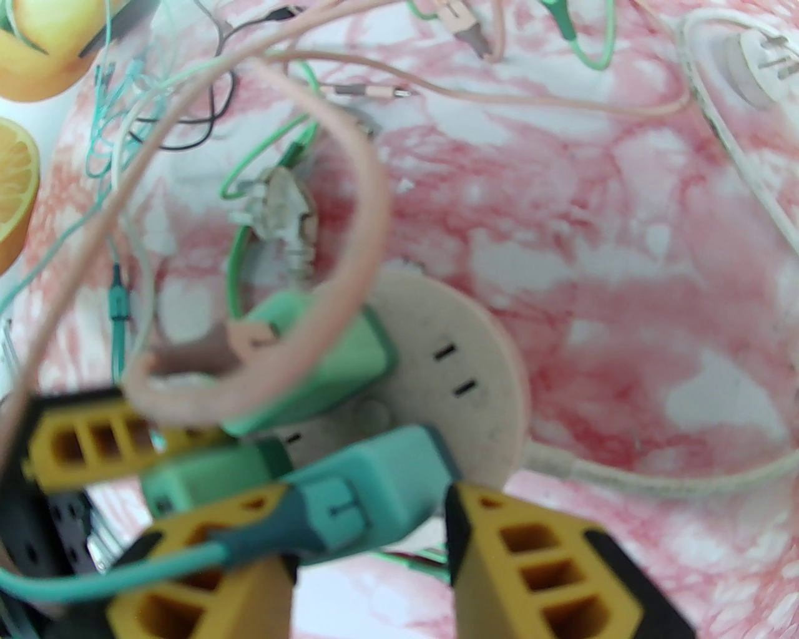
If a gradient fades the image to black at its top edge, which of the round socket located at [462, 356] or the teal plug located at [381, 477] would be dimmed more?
the round socket

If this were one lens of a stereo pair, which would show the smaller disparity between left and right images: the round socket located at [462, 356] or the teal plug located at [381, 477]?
the round socket

